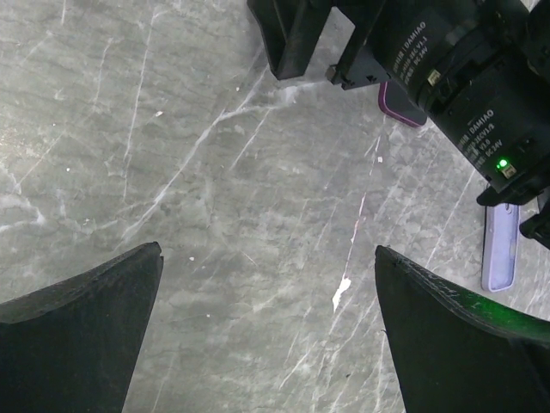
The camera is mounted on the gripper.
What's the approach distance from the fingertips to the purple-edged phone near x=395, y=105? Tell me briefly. The purple-edged phone near x=395, y=105 is 22.9 centimeters ahead.
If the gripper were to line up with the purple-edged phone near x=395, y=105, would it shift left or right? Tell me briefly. Confirmed: right.
